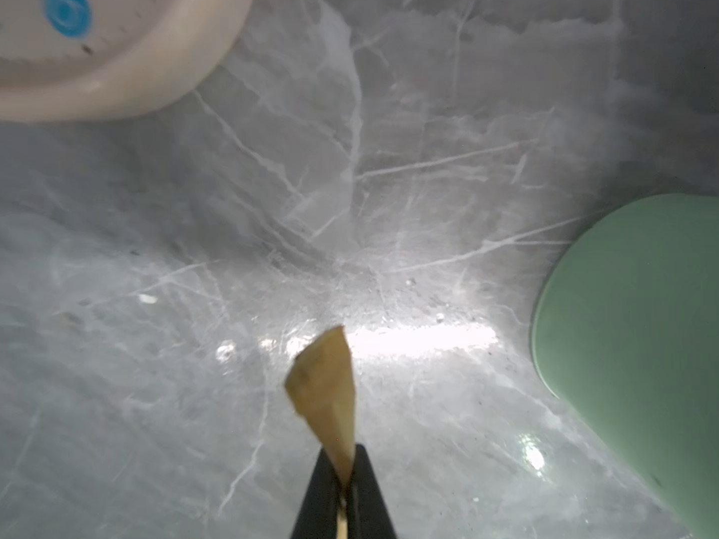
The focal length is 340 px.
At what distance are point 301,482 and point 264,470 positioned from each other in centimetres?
2.0

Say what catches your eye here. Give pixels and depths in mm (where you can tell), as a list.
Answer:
- round pinkish clock [40, 31]: 80 mm
- single straw [325, 396]

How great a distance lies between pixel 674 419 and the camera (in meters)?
0.097

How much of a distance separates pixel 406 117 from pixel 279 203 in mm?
55

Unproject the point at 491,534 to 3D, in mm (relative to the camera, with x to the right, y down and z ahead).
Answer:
(77, 146, 199)

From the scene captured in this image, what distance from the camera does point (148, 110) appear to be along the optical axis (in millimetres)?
109

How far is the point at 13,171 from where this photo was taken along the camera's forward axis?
11.1 cm

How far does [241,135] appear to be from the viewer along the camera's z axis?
117 mm

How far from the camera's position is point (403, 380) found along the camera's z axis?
16.0 cm

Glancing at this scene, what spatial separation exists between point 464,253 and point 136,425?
0.161 m

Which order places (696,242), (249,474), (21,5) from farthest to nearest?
1. (249,474)
2. (696,242)
3. (21,5)

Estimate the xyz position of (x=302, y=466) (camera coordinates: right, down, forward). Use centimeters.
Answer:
(-2.9, 9.2, 16.7)

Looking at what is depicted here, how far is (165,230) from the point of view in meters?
0.124

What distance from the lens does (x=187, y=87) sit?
108 millimetres

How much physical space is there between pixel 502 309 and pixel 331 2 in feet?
0.429

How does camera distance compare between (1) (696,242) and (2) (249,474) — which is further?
(2) (249,474)

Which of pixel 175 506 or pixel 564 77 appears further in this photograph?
pixel 175 506

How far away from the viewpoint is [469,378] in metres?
0.164
